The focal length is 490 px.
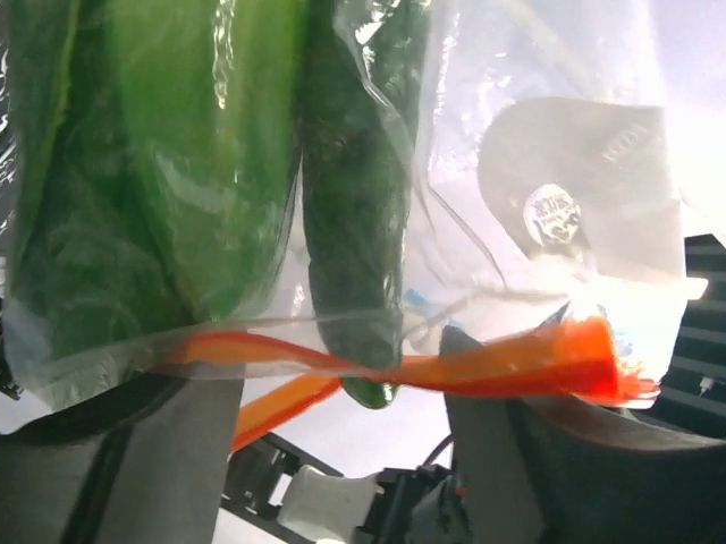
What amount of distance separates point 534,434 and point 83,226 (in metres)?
0.10

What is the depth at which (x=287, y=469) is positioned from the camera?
1.738 ft

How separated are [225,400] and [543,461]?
0.267 ft

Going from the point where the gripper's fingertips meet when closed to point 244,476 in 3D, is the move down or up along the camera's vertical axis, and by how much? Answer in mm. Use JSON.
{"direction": "down", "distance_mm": 196}

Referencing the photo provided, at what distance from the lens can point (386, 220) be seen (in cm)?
12.2

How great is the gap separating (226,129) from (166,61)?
0.71 inches

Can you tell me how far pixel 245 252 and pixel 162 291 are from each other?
0.02 m

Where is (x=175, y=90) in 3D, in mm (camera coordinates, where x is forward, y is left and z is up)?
(104, 41, 39)

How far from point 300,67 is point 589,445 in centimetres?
9.9

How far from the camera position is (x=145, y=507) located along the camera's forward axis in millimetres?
77

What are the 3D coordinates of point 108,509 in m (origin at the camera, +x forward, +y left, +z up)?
(0.064, 0.034, -0.032)

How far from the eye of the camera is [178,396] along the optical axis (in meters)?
0.09

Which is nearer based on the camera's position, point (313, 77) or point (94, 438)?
point (94, 438)

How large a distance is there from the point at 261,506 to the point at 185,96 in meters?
0.50

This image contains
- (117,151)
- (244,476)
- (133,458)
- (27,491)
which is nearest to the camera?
(27,491)

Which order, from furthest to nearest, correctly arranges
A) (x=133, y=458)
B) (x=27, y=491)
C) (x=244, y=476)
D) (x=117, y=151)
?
(x=244, y=476) → (x=117, y=151) → (x=133, y=458) → (x=27, y=491)

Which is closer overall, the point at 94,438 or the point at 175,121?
the point at 94,438

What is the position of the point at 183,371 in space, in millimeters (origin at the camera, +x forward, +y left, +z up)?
(101, 38, -21)

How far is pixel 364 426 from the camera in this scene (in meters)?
0.83

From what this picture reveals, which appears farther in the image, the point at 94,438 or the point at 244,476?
the point at 244,476

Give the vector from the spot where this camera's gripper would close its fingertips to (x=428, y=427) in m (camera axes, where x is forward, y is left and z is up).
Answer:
(0.709, -0.121, -0.254)

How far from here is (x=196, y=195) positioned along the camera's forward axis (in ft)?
0.36

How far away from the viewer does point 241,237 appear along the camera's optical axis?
0.12 m

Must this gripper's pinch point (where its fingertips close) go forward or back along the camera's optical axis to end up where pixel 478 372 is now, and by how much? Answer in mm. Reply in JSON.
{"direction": "back", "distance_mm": 49}

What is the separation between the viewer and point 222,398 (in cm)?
12.2

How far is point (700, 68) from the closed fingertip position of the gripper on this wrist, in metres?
0.84

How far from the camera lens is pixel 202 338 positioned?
115 millimetres
